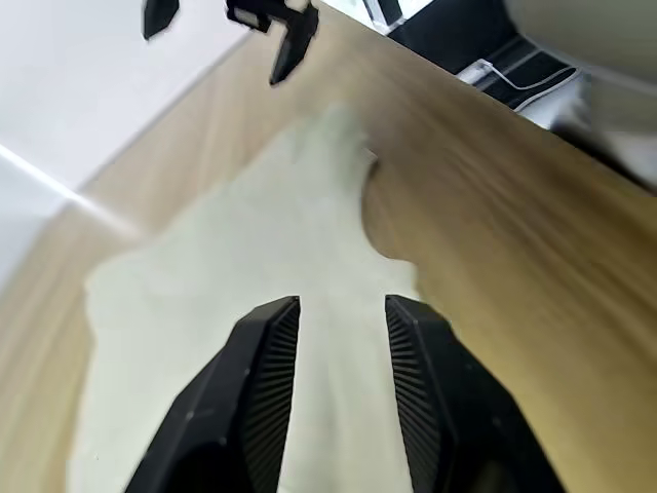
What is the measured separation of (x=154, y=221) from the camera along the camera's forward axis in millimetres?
414

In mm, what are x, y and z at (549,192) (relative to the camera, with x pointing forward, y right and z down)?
(163, 113, -39)

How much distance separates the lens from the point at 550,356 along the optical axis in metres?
0.128

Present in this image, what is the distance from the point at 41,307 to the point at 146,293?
29.1cm

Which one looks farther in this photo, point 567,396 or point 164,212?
point 164,212

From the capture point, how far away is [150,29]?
0.223m

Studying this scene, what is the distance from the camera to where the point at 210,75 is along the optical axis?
0.700 meters

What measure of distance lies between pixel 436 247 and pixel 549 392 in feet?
0.293

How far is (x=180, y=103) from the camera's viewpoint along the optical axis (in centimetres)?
71.9

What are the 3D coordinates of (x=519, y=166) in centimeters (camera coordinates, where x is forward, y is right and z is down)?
(18.0, 10.8, -5.8)

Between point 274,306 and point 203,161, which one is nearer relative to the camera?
point 274,306

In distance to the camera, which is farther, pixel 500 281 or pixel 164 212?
pixel 164 212

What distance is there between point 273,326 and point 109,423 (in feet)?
0.858

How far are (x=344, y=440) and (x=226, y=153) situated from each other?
381 millimetres

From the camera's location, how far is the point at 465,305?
156 millimetres

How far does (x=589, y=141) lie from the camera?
0.164 m

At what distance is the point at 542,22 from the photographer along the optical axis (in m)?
0.139
